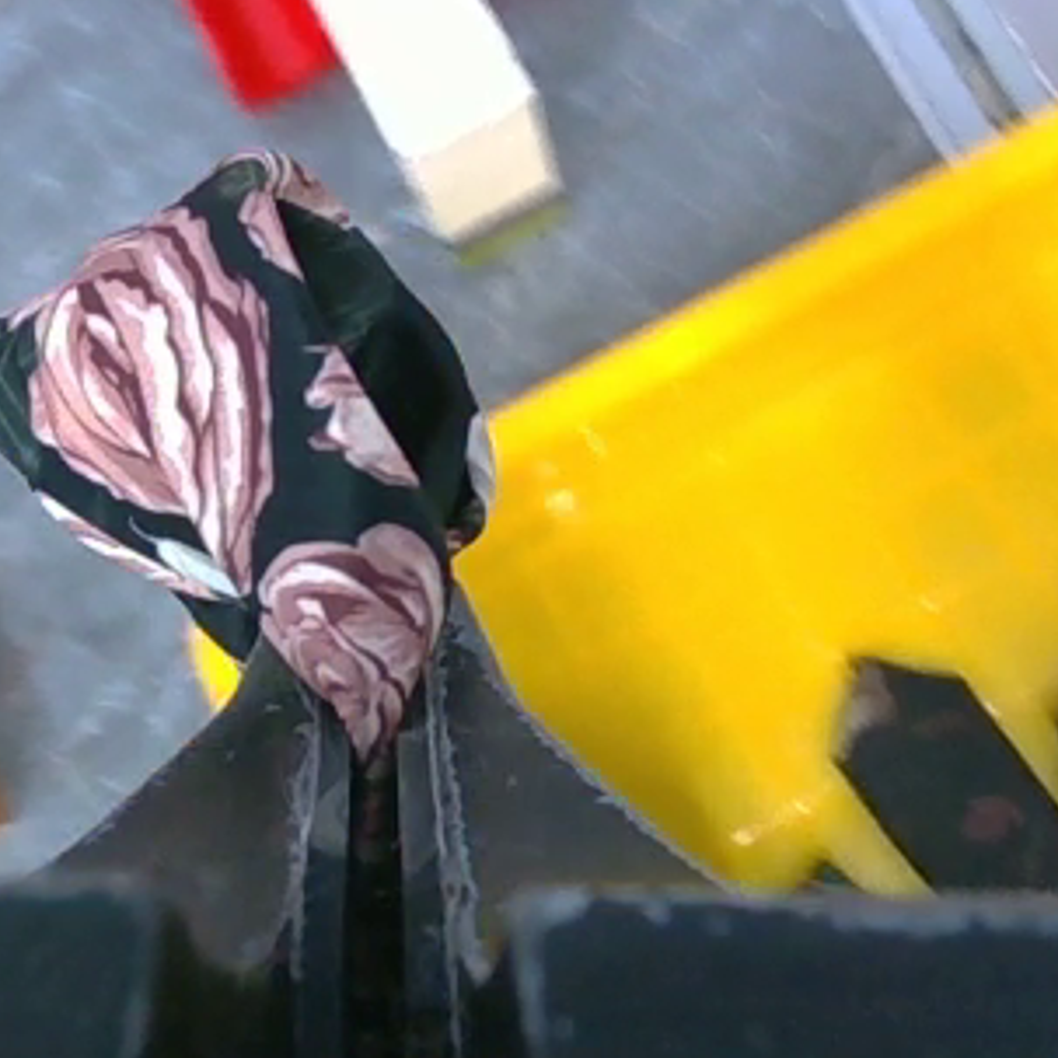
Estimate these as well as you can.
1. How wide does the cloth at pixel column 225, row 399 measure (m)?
0.042 m
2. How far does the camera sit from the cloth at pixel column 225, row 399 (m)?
0.114 m
